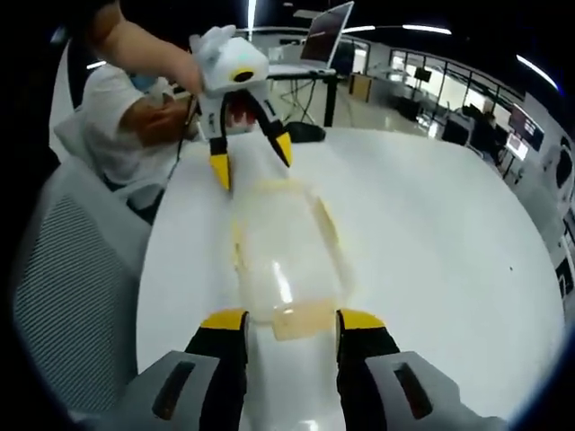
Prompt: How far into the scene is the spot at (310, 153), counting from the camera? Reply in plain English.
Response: From where the picture was taken, the spot at (310, 153) is about 34.5 centimeters away.

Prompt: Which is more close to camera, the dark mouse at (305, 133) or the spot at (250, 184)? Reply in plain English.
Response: Out of the dark mouse at (305, 133) and the spot at (250, 184), closest to the camera is the spot at (250, 184).

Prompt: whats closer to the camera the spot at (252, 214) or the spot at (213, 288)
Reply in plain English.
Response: Measured from the camera, the closer of the spot at (252, 214) and the spot at (213, 288) is the spot at (213, 288).

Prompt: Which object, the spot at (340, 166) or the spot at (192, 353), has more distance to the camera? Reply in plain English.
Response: Of the pair the spot at (340, 166) and the spot at (192, 353), the one farther out is the spot at (340, 166).

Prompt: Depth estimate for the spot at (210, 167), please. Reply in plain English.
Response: The spot at (210, 167) sits 31.4 centimeters from the camera.

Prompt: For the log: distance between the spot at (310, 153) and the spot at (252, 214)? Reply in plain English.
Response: The distance separating the spot at (310, 153) and the spot at (252, 214) is roughly 18.0 centimeters.

